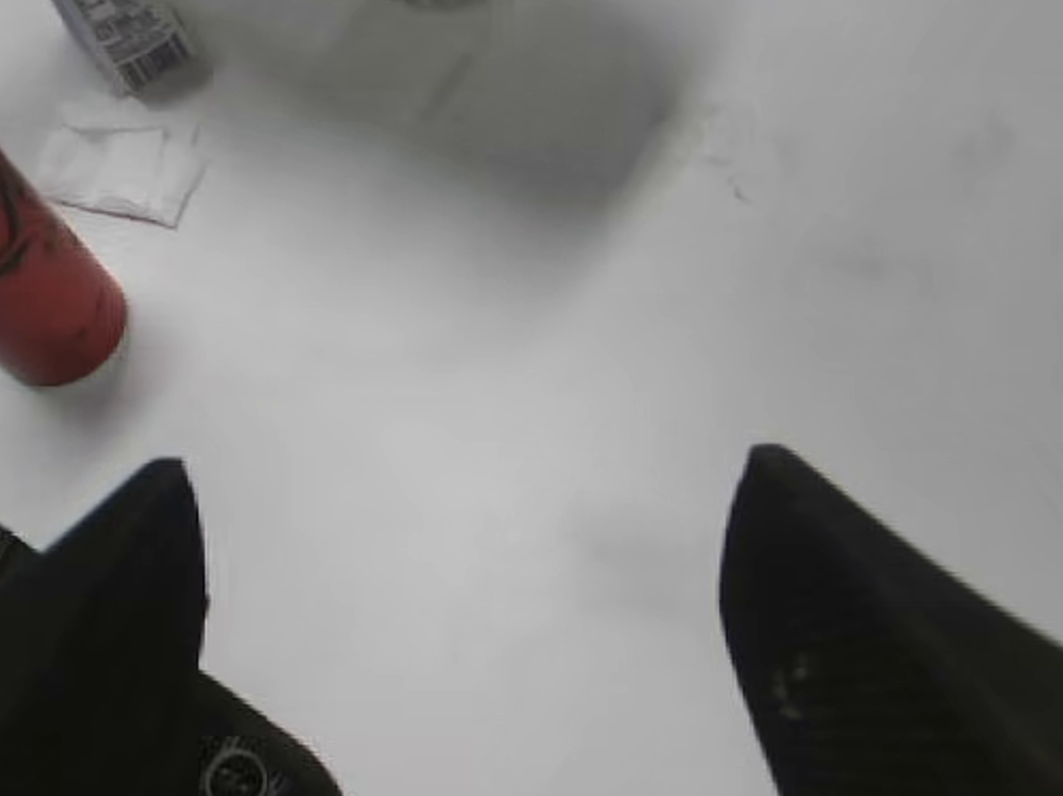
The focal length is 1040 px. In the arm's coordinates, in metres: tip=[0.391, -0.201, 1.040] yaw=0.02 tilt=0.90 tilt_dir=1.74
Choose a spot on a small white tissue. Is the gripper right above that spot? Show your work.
Small white tissue: pixel (127, 163)
Where the gripper would land: (593, 735)
Gap right in the picture ≈ -0.187 m
Gap up in the picture ≈ 0.237 m
Picture right, in the arm's axes = (cos(yaw), sin(yaw)) = (cos(0.02), sin(0.02)) = (1.000, 0.020)
Picture up, in the arm's axes = (-sin(yaw), cos(yaw)) = (-0.020, 1.000)
Move = gap right × picture right + gap up × picture up = -0.187 × (1.000, 0.020) + 0.237 × (-0.020, 1.000) = (-0.192, 0.233) m
Goal = tip + move = (0.391, -0.201) + (-0.192, 0.233) = (0.199, 0.032) m
Length of the move = √((-0.192)² + 0.233²) = 0.302 m
Lined up (within 0.02 m)? 0.302 ≥ 0.02, so no
